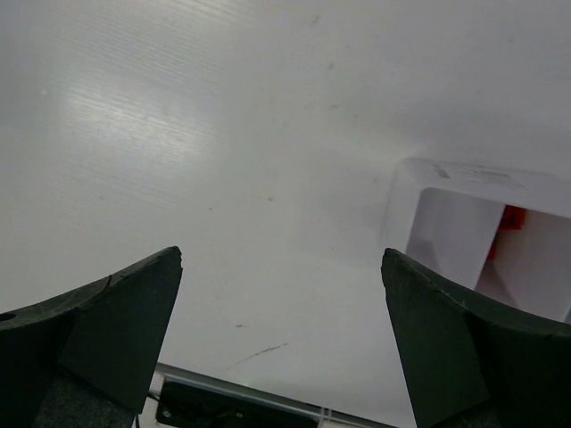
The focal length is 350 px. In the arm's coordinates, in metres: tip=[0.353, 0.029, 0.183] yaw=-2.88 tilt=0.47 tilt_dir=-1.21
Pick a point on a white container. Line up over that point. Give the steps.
White container: at (444, 209)
Where the gripper would land: (298, 156)
Error right in the picture ≈ 0.129 m
Error up in the picture ≈ -0.045 m
Picture right, in the arm's axes = (cos(yaw), sin(yaw)) = (cos(-2.88), sin(-2.88)) = (-0.966, -0.259)
Picture up, in the arm's axes = (-sin(yaw), cos(yaw)) = (0.259, -0.966)
Move = error right × picture right + error up × picture up = 0.129 × (-0.966, -0.259) + (-0.045) × (0.259, -0.966) = (-0.136, 0.010) m
New position = tip + move = (0.353, 0.029) + (-0.136, 0.010) = (0.217, 0.039) m
Distance to move = √((-0.136)² + 0.010²) = 0.136 m
Lined up to begin with (within 0.02 m)? 0.136 ≥ 0.02, so no
